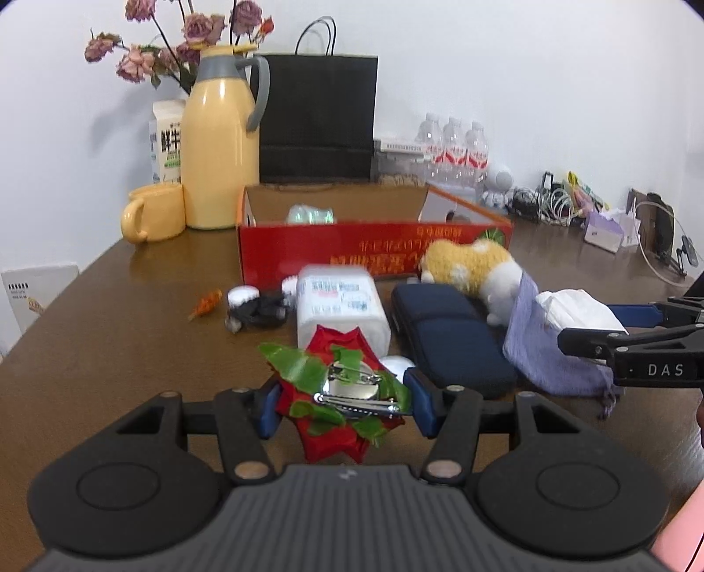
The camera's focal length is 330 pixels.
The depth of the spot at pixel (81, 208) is 25.8 inches.
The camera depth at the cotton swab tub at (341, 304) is 9.1 inches.
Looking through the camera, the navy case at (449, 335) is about 9.0 inches away.
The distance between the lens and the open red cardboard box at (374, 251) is 13.3 inches.
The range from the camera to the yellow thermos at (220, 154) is 18.0 inches.
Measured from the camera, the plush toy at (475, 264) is 12.5 inches away.
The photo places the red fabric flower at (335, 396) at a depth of 4.7 inches.
